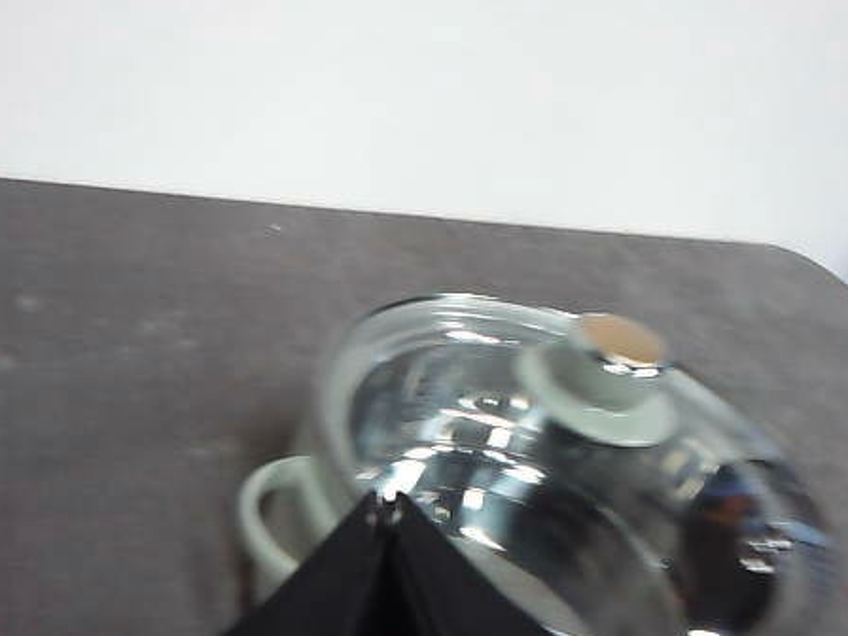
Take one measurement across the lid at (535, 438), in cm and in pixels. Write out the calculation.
Actual size ≈ 23.0 cm
Opposite edges: (356, 323), (813, 617)
Size in the image = sqrt((813 - 356)^2 + (617 - 323)^2) = 543 px
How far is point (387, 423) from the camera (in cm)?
43.4
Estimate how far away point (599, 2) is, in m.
0.807
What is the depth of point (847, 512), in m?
0.654
